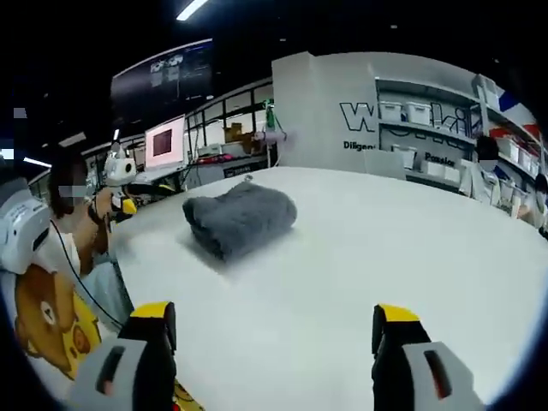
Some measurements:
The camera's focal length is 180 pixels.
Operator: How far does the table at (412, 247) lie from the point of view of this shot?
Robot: The estimated depth of the table at (412, 247) from the camera is 0.28 m.
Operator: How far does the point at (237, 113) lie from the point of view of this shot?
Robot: The estimated depth of the point at (237, 113) from the camera is 3.79 m.
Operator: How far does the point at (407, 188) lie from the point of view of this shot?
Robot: The estimated depth of the point at (407, 188) from the camera is 0.69 m.
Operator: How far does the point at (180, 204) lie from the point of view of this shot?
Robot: The estimated depth of the point at (180, 204) from the camera is 0.62 m.
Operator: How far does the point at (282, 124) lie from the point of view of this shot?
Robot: The estimated depth of the point at (282, 124) from the camera is 2.68 m.
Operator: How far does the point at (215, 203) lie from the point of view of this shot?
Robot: The estimated depth of the point at (215, 203) from the camera is 0.33 m.
